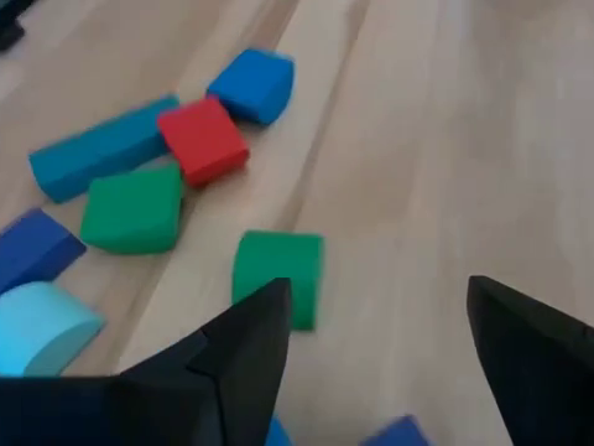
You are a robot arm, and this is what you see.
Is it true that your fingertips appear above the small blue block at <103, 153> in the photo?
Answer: no
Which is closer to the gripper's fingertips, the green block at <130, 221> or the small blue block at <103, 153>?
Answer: green block
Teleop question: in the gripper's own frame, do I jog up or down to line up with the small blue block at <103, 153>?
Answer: up
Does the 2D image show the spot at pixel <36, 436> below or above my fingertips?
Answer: below
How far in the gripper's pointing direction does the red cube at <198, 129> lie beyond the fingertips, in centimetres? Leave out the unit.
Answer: 9
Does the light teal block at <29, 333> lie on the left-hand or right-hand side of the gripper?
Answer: left
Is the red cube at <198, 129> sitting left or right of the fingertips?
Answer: left
